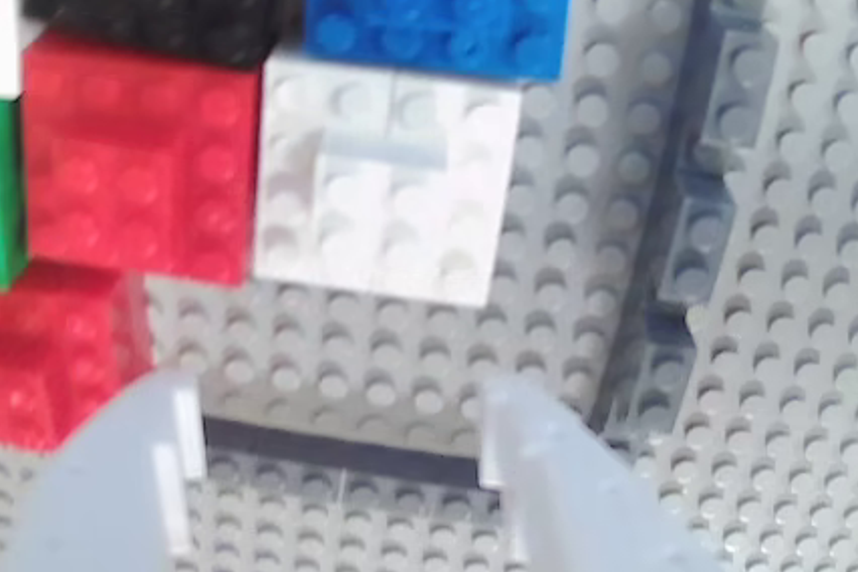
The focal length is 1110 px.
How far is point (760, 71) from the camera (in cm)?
13.3
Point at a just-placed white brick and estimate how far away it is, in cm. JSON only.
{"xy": [389, 188], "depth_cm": 13.5}
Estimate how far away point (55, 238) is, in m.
0.150
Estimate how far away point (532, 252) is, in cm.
17.1
